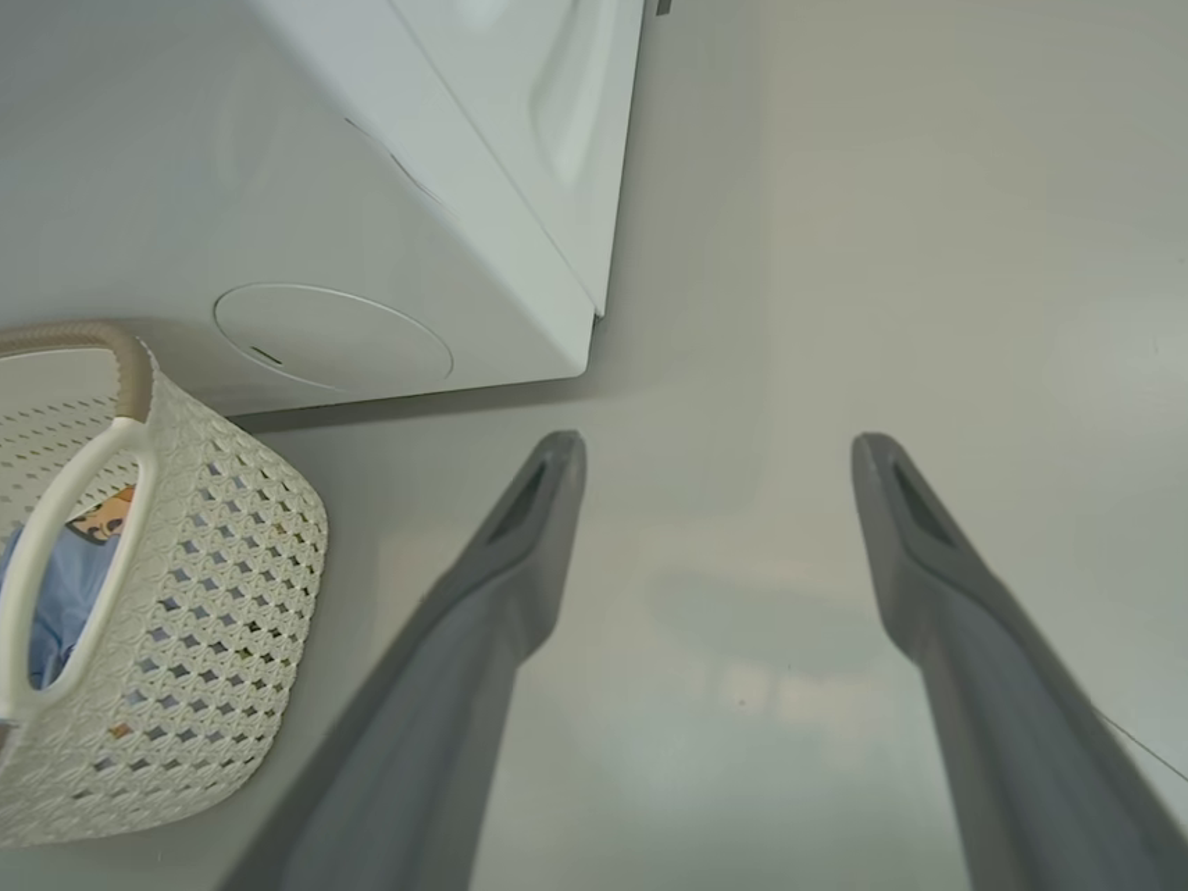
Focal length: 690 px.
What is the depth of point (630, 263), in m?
0.465
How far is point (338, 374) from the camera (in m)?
0.389
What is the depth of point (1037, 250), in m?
0.372
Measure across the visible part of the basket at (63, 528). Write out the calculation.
Real size ~ 23.1 cm
Endpoints: (63, 324), (63, 840)
Size in pixels = 840 - 324 = 516 px
